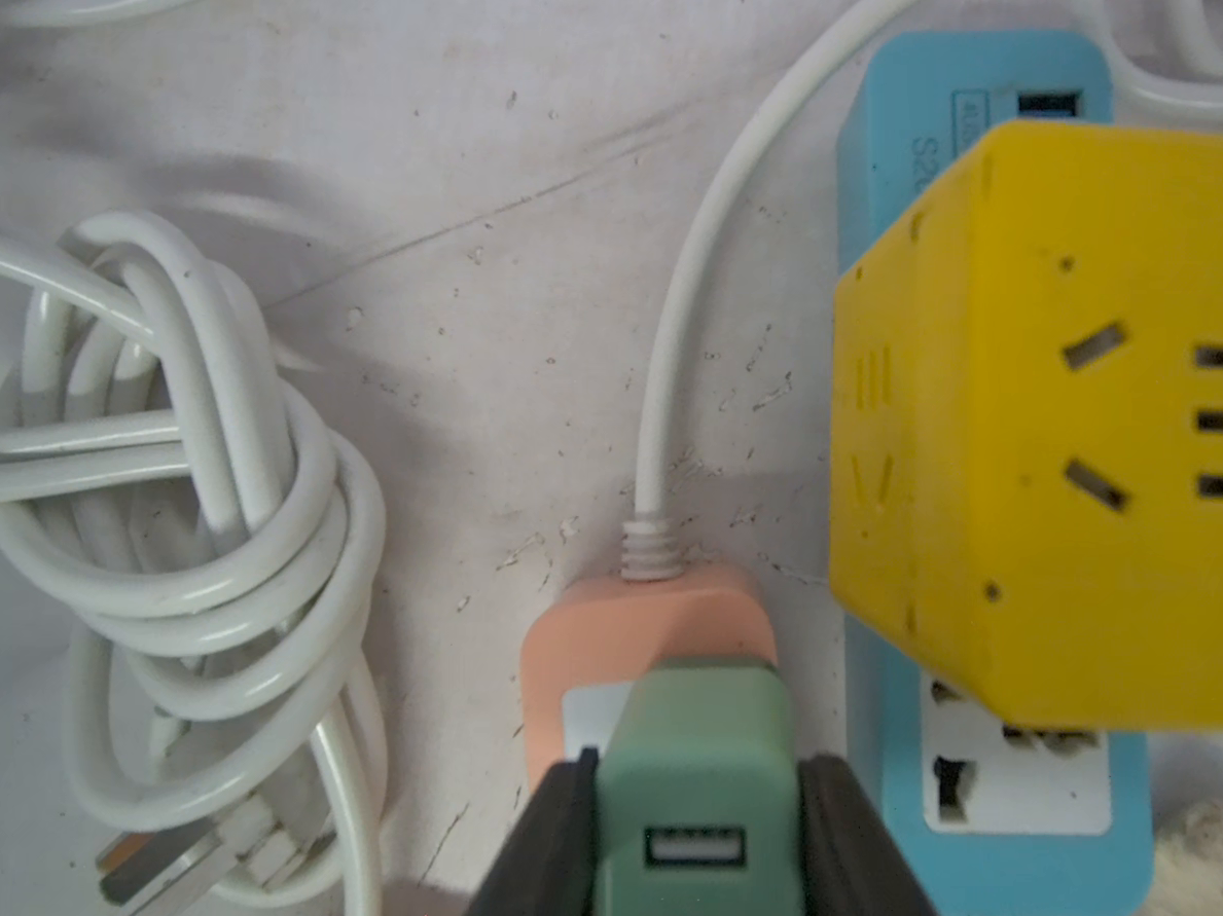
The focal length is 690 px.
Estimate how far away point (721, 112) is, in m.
0.172
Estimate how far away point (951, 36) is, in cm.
14.1
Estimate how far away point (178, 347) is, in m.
0.138
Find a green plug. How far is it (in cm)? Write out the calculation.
Pixel: (699, 903)
Opposite edges: (599, 846), (799, 846)
Apparent size = 799 - 599 = 200 px
Actual size ≈ 2.4 cm
Depth = focal length * actual size / apparent size = 690 * 2.4 / 200 = 8.3 cm
